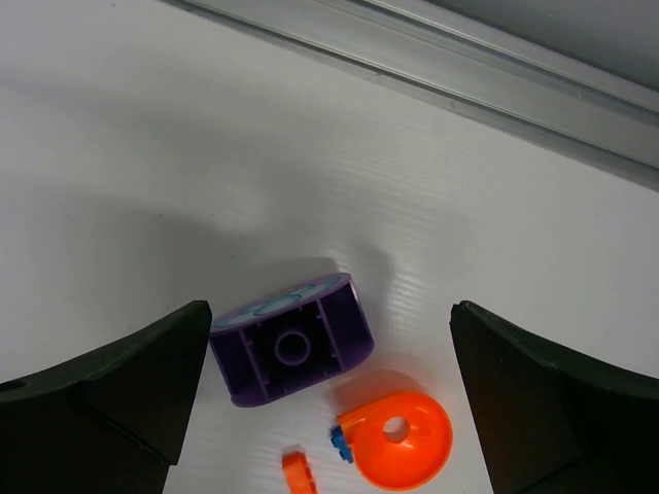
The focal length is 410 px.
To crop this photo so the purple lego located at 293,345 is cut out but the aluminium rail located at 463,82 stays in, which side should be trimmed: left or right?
left
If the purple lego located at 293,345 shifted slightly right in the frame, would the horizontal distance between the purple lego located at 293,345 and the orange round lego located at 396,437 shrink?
yes
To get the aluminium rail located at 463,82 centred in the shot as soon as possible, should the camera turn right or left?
right
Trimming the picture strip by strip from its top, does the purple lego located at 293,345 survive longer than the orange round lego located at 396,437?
no
